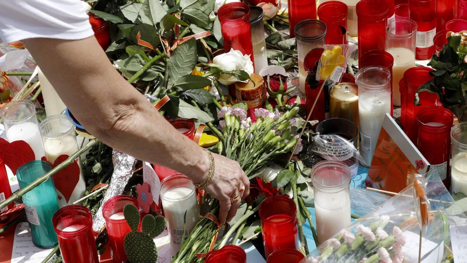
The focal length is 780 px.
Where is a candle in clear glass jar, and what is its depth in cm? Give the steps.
Location: (372, 106)
Edge pixels: (366, 164), (376, 67)
Span in pixels = sqrt((376 - 366)^2 + (164 - 67)^2) = 98 px
Physical span ≈ 16.8 cm
Depth = focal length * physical span / span in pixels = 780 * 16.8 / 98 = 133.7 cm
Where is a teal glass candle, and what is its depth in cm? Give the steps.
Location: (39, 202)
Edge pixels: (32, 161), (47, 247)
Span in pixels = sqrt((47 - 32)^2 + (247 - 161)^2) = 87 px
Physical span ≈ 14.0 cm
Depth = focal length * physical span / span in pixels = 780 * 14.0 / 87 = 125.5 cm
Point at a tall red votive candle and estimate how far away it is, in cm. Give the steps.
Location: (436, 139)
Edge pixels: (430, 105), (447, 188)
Span in pixels = sqrt((447 - 430)^2 + (188 - 105)^2) = 85 px
Physical span ≈ 13.4 cm
Depth = focal length * physical span / span in pixels = 780 * 13.4 / 85 = 123.0 cm
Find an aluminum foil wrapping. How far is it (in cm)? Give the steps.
Location: (116, 183)
Edge pixels: (95, 231), (128, 155)
Span in pixels = sqrt((128 - 95)^2 + (231 - 155)^2) = 83 px
Physical span ≈ 13.8 cm
Depth = focal length * physical span / span in pixels = 780 * 13.8 / 83 = 129.7 cm
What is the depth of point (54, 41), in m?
0.95
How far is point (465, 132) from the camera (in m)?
1.22
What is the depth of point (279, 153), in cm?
131.1
